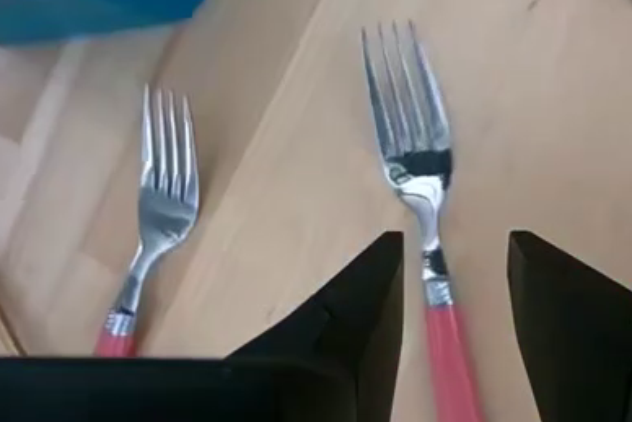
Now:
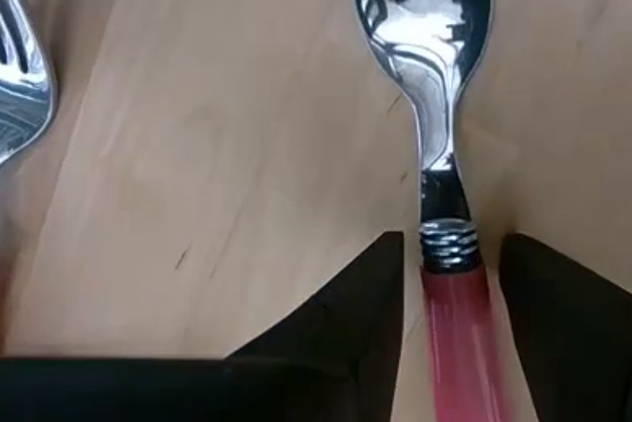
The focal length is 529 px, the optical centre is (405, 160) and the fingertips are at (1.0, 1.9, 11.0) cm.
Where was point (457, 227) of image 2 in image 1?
[445, 280]
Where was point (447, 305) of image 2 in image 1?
[440, 328]
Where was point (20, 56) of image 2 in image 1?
[181, 183]
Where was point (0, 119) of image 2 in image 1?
[160, 226]
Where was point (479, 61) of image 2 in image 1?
[449, 186]
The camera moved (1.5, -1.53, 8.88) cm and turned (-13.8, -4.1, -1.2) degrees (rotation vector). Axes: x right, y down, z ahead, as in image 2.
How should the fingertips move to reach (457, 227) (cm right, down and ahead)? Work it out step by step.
Same point in image 1: (445, 280)
Lens distortion: small
Without the rotation = (445, 280) rotated by (13.8, 4.1, 1.2) degrees = (481, 152)
Disparity in y = 152 - 227 = -75 px
Pixels from centre = 152 - 160 = -8 px
Depth = (focal length * move down - pixels from centre * move ahead) / disparity = (529 * (-1.53) - (-8) * 8.88) / (-75) = (-809.37 - (-71.04)) / (-75) = -738.33 / (-75) = 9.8 cm
Right of the camera = (x - centre x) * depth / focal length = (457 - 405) * 9.8 / 529 = 1.0 cm
Down from the camera = (y - centre y) * depth / focal length = (227 - 160) * 9.8 / 529 = 1.2 cm
From the fingertips = (right, down, depth) - fingertips = (1.0, 1.2, 9.8) - (1.0, 1.9, 11.0) = (0.0, -0.7, -1.2) cm
Between the fingers? yes
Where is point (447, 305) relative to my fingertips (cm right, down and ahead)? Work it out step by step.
Same point in image 1: (440, 328)
Lens distortion: small
Without the rotation = (440, 328) rotated by (13.8, 4.1, 1.2) degrees = (474, 197)
Disparity in y = 197 - 305 = -108 px
Pixels from centre = 197 - 160 = 37 px
Depth = (focal length * move down - pixels from centre * move ahead) / disparity = (529 * (-1.53) - 37 * 8.88) / (-108) = (-809.37 - 328.56) / (-108) = -1137.93 / (-108) = 10.5 cm
Right of the camera = (x - centre x) * depth / focal length = (447 - 405) * 10.5 / 529 = 0.8 cm
Down from the camera = (y - centre y) * depth / focal length = (305 - 160) * 10.5 / 529 = 2.9 cm
From the fingertips = (right, down, depth) - fingertips = (0.8, 2.9, 10.5) - (1.0, 1.9, 11.0) = (-0.2, 1.0, -0.5) cm
Between the fingers? yes
